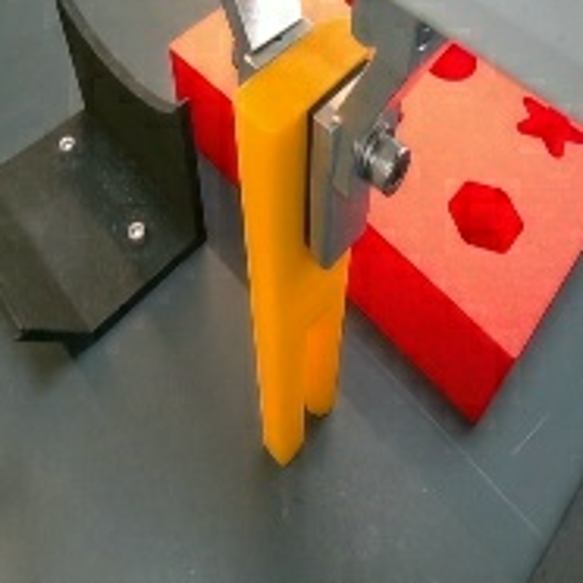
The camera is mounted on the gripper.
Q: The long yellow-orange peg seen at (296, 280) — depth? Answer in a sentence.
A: I'd say 16 centimetres.
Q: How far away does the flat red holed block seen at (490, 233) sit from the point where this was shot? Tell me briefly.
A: 26 centimetres.
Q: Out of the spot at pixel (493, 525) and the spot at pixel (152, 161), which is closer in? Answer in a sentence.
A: The closer one is the spot at pixel (493, 525).
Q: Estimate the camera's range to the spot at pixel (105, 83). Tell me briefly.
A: Somewhere near 28 centimetres.
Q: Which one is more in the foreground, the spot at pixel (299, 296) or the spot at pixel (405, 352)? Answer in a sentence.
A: The spot at pixel (299, 296) is in front.
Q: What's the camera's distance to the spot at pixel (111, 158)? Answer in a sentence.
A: The spot at pixel (111, 158) sits about 31 centimetres away.
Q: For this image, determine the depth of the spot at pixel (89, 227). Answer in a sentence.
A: It's 28 centimetres away.
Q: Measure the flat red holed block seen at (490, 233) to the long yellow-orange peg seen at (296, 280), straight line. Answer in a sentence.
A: They're about 14 centimetres apart.
